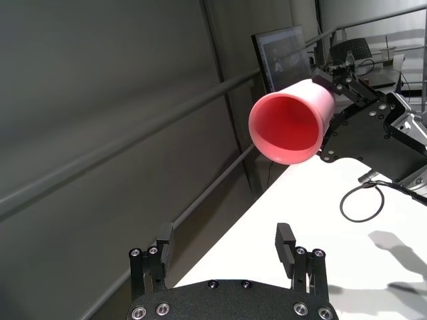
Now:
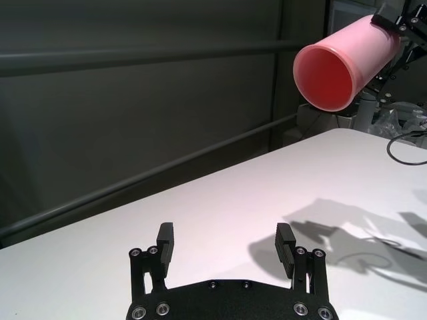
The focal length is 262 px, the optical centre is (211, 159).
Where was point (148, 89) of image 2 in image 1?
[116, 171]
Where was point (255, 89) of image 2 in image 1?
[215, 127]
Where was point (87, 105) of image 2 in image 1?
[60, 212]
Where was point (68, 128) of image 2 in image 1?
[48, 243]
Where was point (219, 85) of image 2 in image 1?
[181, 138]
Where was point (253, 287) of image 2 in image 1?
on the gripper
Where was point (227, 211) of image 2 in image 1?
hidden
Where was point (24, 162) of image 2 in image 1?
[11, 298]
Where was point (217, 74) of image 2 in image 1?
[176, 129]
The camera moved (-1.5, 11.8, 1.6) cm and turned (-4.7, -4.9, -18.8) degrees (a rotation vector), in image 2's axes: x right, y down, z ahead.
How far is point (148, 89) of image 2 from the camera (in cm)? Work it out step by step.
Same point in image 1: (116, 171)
Lens distortion: small
With the camera's turn undone = (116, 171) rotated by (4.7, 4.9, 18.8) degrees = (145, 123)
Parallax in y = 123 - 89 = 34 px
Pixels from centre = 123 - 159 = -36 px
Depth = (focal length * move down - pixels from centre * move ahead) / parallax = (262 * 11.8 - (-36) * 1.6) / 34 = (3091.6 - (-57.6)) / 34 = 3149.2 / 34 = 92.6 cm
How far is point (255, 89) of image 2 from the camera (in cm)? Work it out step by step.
Same point in image 1: (215, 127)
Lens distortion: small
With the camera's turn undone = (215, 127) rotated by (4.7, 4.9, 18.8) degrees = (251, 112)
Parallax in y = 112 - 89 = 23 px
Pixels from centre = 112 - 159 = -47 px
Depth = (focal length * move down - pixels from centre * move ahead) / parallax = (262 * 11.8 - (-47) * 1.6) / 23 = (3091.6 - (-75.2)) / 23 = 3166.8 / 23 = 137.7 cm
